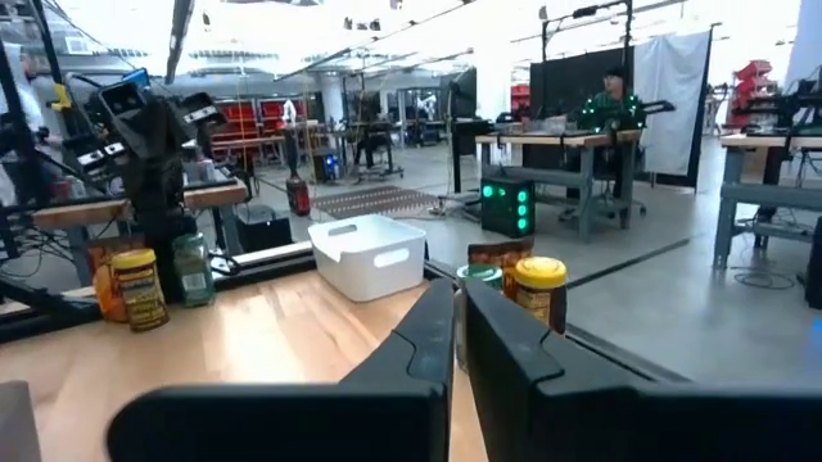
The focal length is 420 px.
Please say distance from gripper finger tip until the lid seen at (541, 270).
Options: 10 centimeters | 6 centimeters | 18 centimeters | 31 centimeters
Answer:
31 centimeters
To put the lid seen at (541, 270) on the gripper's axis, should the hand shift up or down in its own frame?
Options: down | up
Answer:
down
